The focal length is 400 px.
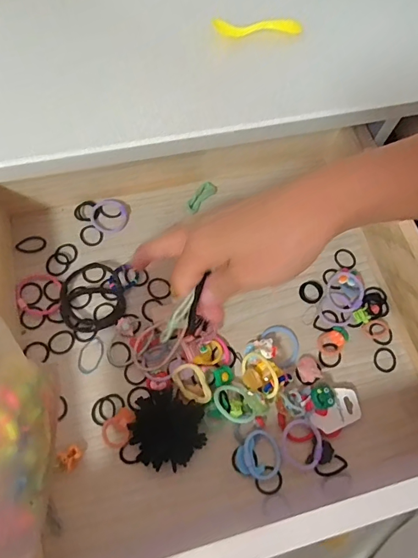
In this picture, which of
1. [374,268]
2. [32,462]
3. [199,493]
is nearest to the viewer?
[32,462]

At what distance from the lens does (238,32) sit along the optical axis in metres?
0.33

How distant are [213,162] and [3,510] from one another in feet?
1.09

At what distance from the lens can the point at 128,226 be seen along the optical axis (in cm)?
38.1

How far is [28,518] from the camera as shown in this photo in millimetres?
183

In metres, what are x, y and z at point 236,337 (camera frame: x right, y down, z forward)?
(0.025, 0.051, 0.358)

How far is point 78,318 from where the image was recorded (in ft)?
1.12

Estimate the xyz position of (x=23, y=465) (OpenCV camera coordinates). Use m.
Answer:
(-0.085, 0.085, 0.185)

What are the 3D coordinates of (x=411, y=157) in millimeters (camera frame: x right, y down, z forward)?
(96, -57, 191)

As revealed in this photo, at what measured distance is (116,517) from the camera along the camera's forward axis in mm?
294

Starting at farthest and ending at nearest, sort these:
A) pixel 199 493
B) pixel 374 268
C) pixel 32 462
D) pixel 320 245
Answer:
pixel 374 268, pixel 199 493, pixel 320 245, pixel 32 462

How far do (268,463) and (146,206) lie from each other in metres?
0.25

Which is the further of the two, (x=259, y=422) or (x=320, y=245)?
(x=259, y=422)

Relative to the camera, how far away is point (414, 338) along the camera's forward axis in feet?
1.12

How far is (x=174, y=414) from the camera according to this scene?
1.032 feet

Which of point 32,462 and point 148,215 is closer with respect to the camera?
point 32,462

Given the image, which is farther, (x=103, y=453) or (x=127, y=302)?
(x=127, y=302)

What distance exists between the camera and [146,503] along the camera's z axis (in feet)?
0.97

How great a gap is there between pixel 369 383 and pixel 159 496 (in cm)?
19.1

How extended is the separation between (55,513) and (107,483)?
0.04 metres

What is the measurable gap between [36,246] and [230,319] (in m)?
0.19

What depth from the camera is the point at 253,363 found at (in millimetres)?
339

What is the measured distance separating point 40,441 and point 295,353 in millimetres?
215
